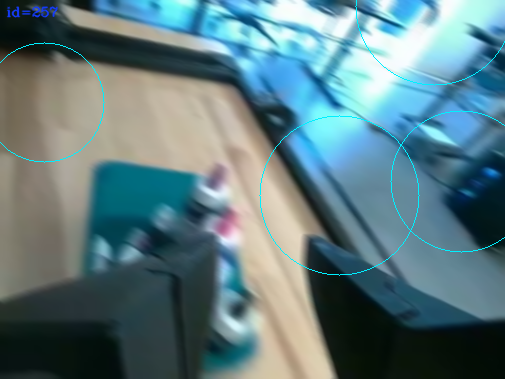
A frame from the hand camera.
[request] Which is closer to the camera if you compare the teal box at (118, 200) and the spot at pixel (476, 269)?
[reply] The closer one is the teal box at (118, 200).
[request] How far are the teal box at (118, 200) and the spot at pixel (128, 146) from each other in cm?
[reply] They're about 12.0 cm apart.
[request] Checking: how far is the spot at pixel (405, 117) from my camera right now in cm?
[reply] About 335.6 cm.
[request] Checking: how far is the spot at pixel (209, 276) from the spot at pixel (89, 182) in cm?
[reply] Straight line: 32.9 cm.
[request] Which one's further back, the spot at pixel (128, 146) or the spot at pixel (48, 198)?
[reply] My answer is the spot at pixel (128, 146).
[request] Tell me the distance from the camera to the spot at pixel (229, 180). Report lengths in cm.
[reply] I'd estimate 46.8 cm.
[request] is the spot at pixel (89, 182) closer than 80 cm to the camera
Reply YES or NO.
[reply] YES
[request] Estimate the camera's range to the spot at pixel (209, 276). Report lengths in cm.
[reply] I'd say 8.6 cm.
